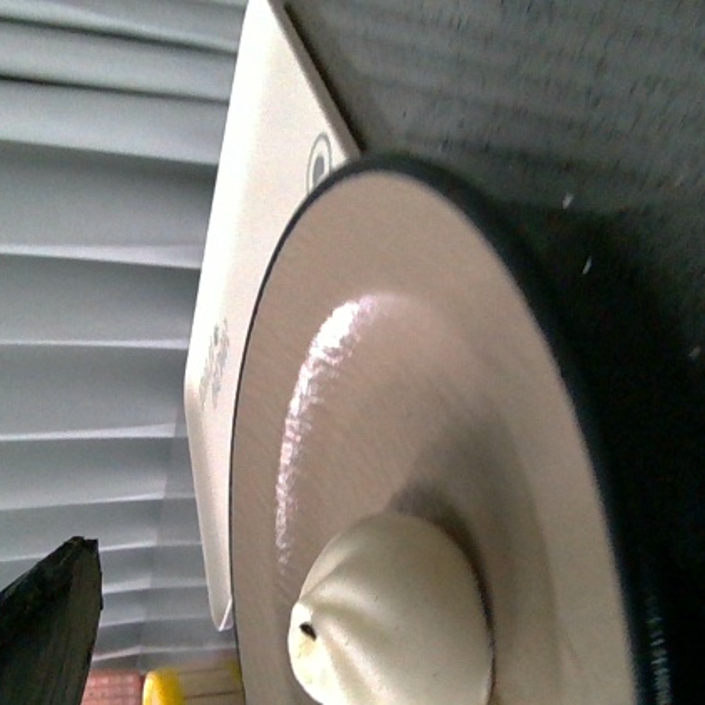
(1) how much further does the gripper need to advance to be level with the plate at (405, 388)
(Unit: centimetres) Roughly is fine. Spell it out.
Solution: nine centimetres
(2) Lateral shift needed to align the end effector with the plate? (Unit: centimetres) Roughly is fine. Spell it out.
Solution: right by two centimetres
